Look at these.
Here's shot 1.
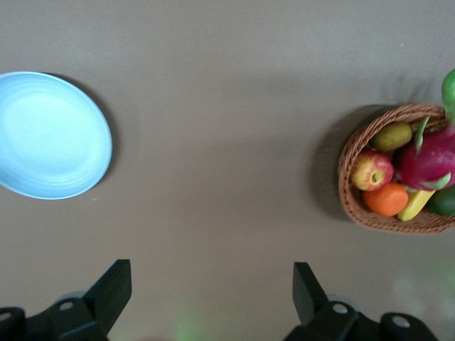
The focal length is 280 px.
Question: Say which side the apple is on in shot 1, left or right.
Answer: right

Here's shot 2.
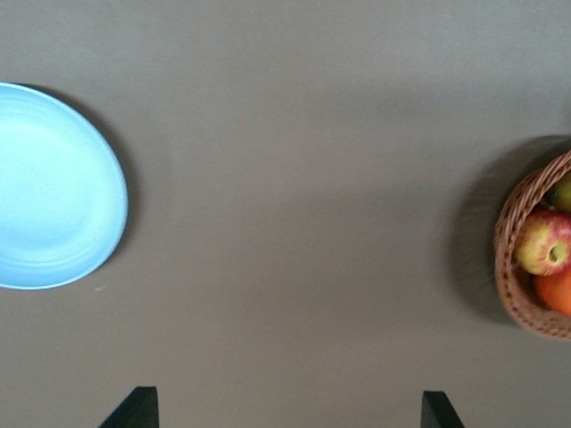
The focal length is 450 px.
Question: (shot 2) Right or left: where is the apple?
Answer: right

